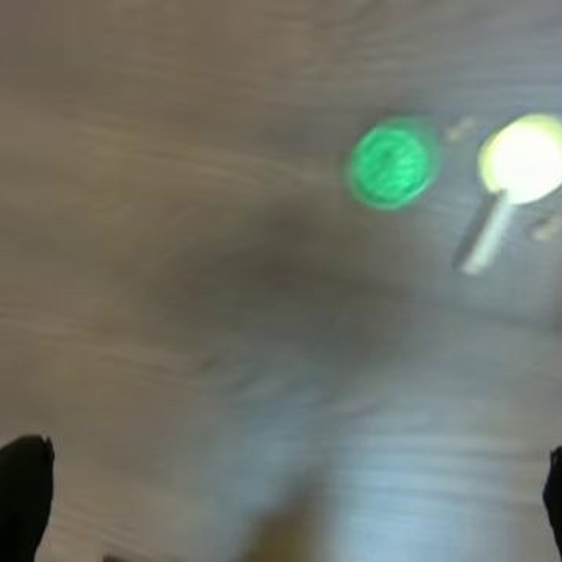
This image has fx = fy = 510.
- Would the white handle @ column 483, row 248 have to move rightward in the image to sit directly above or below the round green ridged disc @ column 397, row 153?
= no
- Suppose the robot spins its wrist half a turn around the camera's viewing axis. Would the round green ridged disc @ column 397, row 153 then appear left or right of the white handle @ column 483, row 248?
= right
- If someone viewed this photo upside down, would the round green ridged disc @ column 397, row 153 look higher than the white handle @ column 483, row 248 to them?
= no
